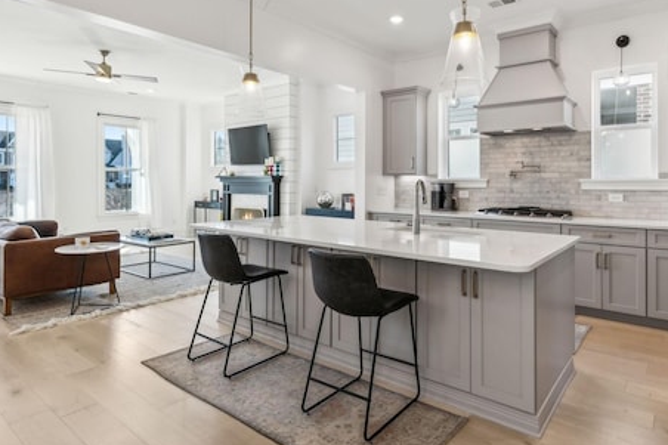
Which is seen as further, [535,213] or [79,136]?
[79,136]

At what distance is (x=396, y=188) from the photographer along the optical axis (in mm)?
5941

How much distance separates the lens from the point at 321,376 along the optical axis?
9.40 feet

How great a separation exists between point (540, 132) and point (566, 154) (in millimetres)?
373

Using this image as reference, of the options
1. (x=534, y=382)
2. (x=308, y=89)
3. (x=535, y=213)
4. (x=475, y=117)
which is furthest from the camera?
(x=308, y=89)

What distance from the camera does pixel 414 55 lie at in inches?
221

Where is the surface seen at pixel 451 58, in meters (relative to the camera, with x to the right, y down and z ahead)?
(0.70, -0.98, 2.43)

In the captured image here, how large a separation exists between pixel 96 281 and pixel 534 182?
15.9ft

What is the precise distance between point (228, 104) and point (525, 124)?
574cm

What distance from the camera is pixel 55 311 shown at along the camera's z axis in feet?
14.5

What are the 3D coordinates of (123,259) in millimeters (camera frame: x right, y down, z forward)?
(-3178, 533, 6977)

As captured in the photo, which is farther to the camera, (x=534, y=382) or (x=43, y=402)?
(x=43, y=402)

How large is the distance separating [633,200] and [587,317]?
49.9 inches

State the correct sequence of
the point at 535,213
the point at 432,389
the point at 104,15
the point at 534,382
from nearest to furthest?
the point at 534,382 → the point at 432,389 → the point at 104,15 → the point at 535,213

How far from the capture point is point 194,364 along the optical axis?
3.12 metres

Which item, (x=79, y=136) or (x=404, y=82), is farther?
(x=79, y=136)

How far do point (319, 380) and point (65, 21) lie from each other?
14.8 ft

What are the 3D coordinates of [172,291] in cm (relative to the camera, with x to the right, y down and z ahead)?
(-175, 74, 499)

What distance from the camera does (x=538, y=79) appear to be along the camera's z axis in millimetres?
4188

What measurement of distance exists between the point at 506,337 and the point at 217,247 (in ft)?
6.04

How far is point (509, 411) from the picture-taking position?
2220 mm

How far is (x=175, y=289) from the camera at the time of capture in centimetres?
512

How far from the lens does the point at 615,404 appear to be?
2.40 metres
